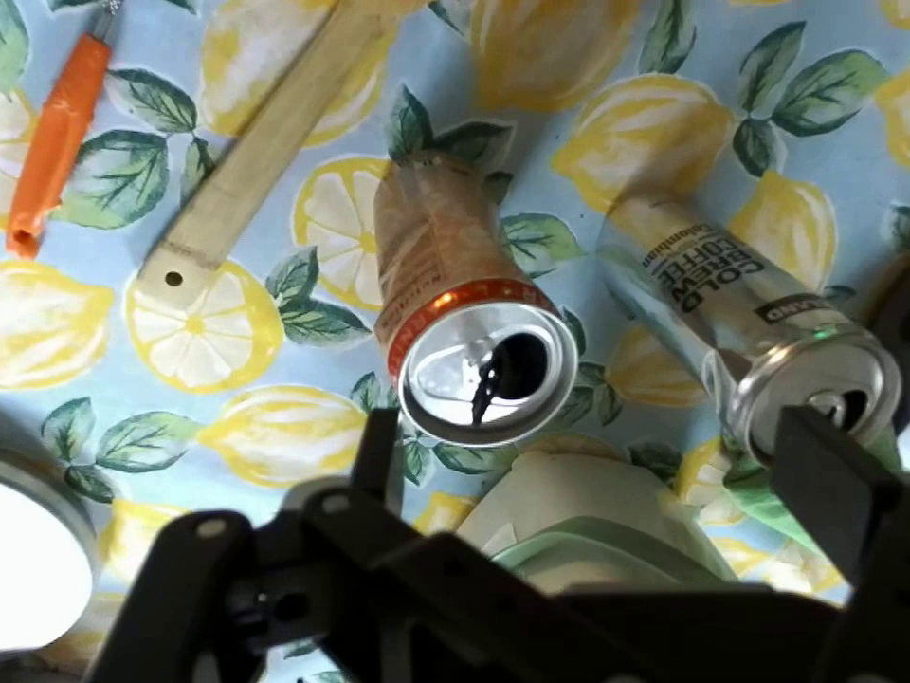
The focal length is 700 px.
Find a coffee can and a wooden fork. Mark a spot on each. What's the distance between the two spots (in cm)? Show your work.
Coffee can: at (742, 295), depth ≈ 24.8 cm
Wooden fork: at (260, 156), depth ≈ 29.9 cm
Difference across the image ≈ 19.7 cm
Depth difference = 29.9 - 24.8 = 5.1 cm
Straight-line distance = √(difference across the image² + depth difference²) = √(19.7² + 5.1²) = 20.3 cm
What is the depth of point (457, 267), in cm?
20.3
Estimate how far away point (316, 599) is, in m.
0.12
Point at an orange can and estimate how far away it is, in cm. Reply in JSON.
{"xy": [461, 286], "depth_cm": 19.5}
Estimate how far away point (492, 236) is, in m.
0.23
